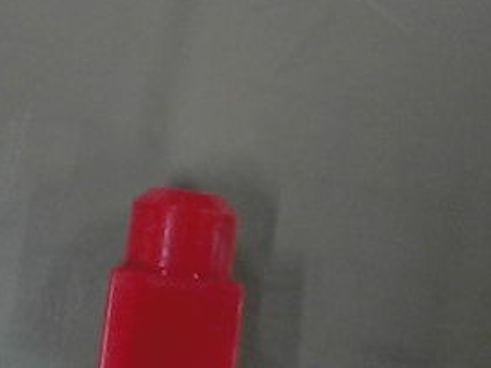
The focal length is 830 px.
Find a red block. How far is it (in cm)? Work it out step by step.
Location: (168, 367)
Endpoints: (107, 309), (240, 324)
Apparent span = sqrt((240 - 107)**2 + (324 - 309)**2) = 134 px
Real span ~ 3.1 cm
Distance from the camera = focal length * real span / apparent span = 830 * 3.1 / 134 = 19.2 cm
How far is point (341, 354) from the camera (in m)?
0.22
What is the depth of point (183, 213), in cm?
19.7
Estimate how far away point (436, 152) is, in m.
0.23
